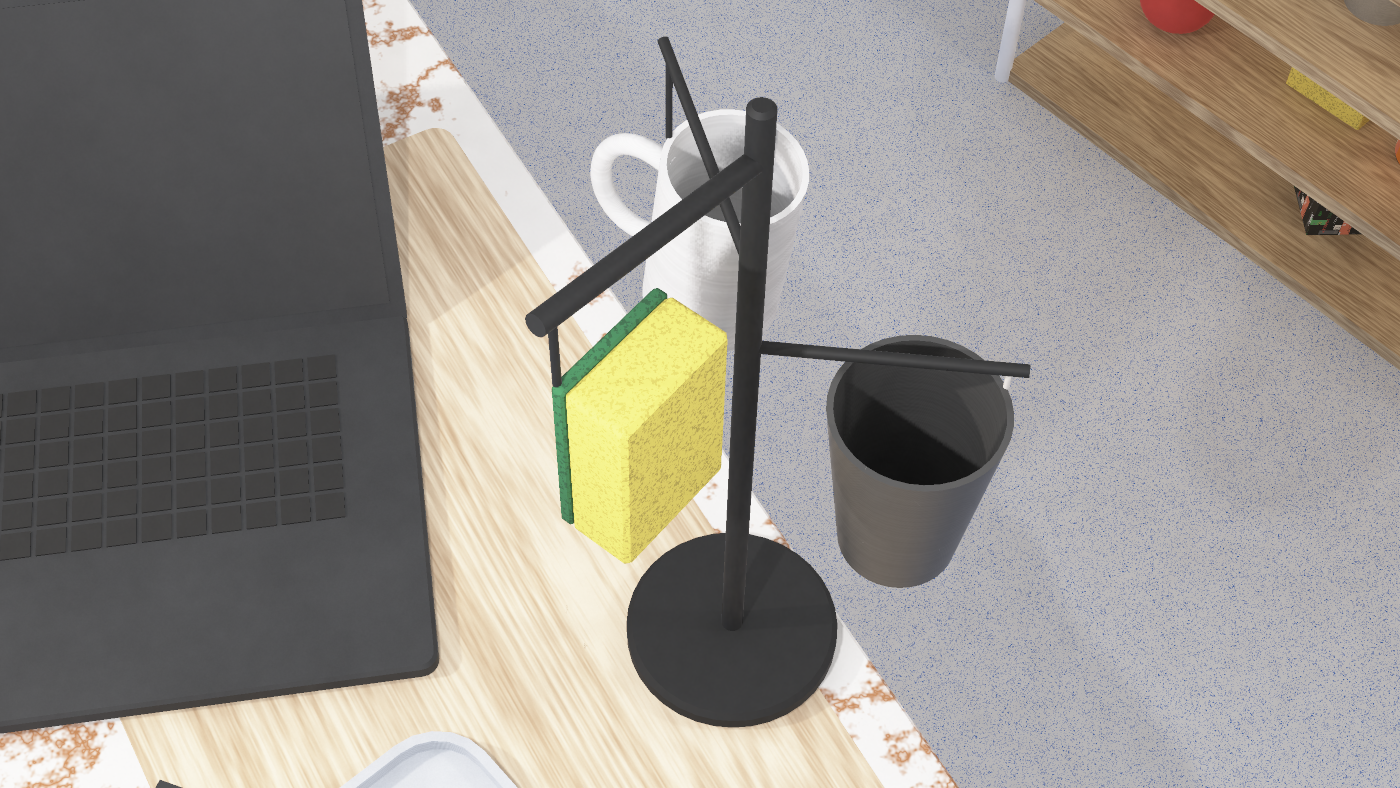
Estimate how far the sponge at (640,424) lies from point (101,9) in the physical scene. Give it in inches.
From point (101,9) to the sponge at (640,424) it is 20.4 inches.
At what distance from the camera does the sponge at (640,424) appear? Give it in inches.
The sponge at (640,424) sits 27.7 inches from the camera.
Camera-wise, point (150,250) or the cup at (911,448), which is closer?
From the camera's viewpoint, the closer of point (150,250) and the cup at (911,448) is the cup at (911,448).
